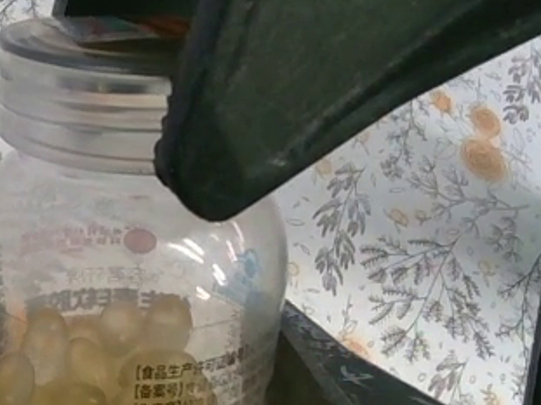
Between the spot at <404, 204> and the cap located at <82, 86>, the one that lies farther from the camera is the spot at <404, 204>.
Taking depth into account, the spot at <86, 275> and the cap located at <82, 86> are 1.0 inches apart.
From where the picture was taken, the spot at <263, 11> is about 3.2 inches away.
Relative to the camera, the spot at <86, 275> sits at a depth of 3.9 inches.
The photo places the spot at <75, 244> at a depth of 3.9 inches.
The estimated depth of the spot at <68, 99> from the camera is 3.6 inches.
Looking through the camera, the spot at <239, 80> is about 3.3 inches away.
